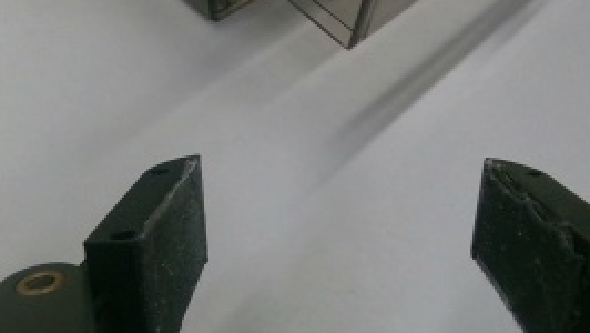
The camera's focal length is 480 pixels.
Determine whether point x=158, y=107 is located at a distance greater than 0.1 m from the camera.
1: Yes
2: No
1
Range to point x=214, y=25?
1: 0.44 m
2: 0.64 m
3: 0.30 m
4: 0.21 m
4
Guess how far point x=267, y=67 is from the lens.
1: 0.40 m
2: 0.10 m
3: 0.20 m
3
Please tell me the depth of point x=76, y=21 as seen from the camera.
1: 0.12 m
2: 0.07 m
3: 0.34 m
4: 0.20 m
4
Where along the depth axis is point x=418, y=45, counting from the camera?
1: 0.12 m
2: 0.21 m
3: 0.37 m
2
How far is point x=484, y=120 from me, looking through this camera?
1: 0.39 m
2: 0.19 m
2
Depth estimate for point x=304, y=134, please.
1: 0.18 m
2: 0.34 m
1
